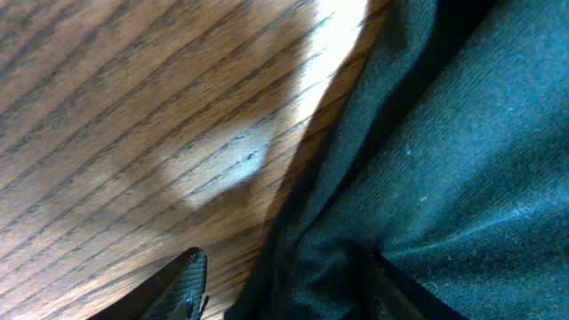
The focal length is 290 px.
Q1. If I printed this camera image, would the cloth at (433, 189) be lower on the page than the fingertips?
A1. No

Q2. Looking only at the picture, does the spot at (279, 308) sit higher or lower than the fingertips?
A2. Lower

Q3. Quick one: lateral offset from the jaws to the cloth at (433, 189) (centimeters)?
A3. 4.9 cm right

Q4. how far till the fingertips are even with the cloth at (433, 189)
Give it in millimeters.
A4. About 9 mm

